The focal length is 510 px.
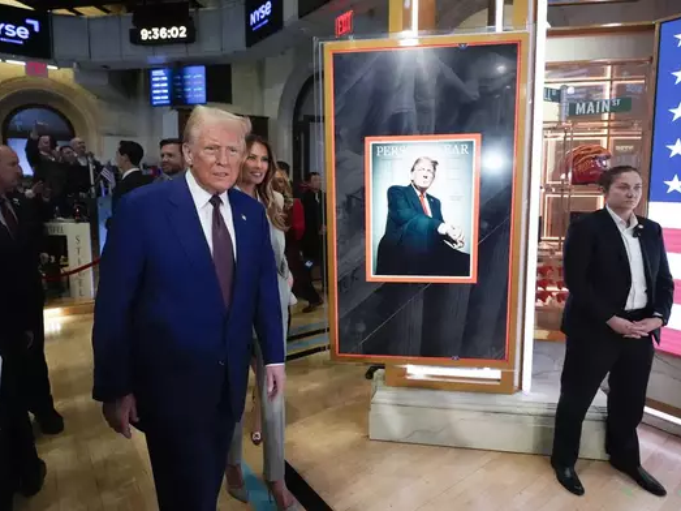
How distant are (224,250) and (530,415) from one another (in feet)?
6.77

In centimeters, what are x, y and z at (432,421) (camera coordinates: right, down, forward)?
(53, 94, 290)

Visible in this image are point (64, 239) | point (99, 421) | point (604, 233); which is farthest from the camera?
point (64, 239)

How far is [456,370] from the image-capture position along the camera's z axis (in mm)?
3083

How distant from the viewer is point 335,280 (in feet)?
9.21

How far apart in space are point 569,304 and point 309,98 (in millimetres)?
7855

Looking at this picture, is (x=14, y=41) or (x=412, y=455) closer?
(x=412, y=455)

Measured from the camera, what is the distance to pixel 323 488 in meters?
2.54

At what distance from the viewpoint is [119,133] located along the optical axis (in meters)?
11.0

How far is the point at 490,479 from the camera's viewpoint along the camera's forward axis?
8.54 ft

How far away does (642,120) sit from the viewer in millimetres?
4007

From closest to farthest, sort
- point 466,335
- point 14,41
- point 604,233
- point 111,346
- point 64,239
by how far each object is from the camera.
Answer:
point 111,346 < point 604,233 < point 466,335 < point 64,239 < point 14,41

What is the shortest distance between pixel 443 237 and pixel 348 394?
5.21 ft

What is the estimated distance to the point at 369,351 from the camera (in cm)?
285

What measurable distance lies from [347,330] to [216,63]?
845 cm

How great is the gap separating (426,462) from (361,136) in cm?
178

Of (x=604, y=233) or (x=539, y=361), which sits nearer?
(x=604, y=233)

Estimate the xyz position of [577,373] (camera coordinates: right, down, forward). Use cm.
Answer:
(115, 57, 248)

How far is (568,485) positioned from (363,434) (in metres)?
1.14

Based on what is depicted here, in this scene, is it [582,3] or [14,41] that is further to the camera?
[14,41]

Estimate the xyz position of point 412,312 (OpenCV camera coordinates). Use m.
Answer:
(0.39, 0.31, 2.79)

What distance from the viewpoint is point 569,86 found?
408cm

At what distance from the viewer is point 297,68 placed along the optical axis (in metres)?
8.96
